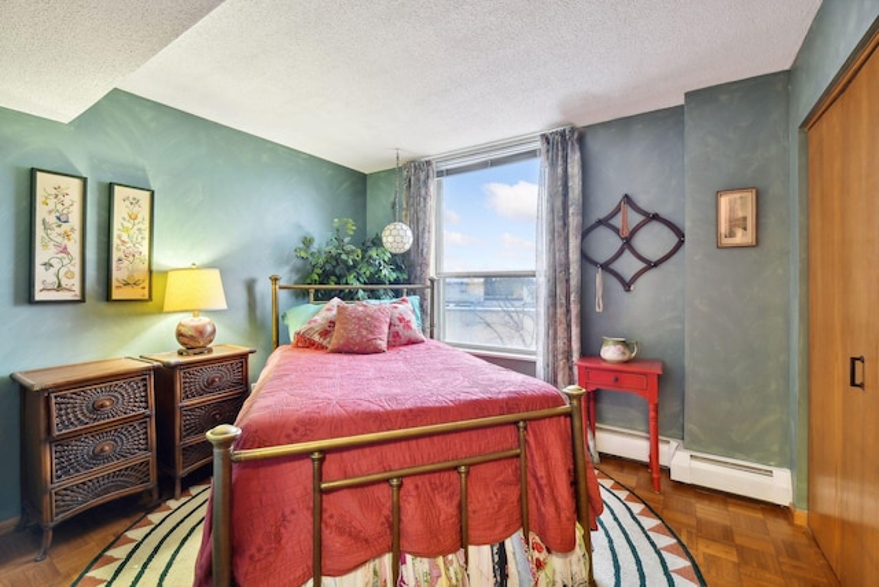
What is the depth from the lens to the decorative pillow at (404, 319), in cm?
304.5
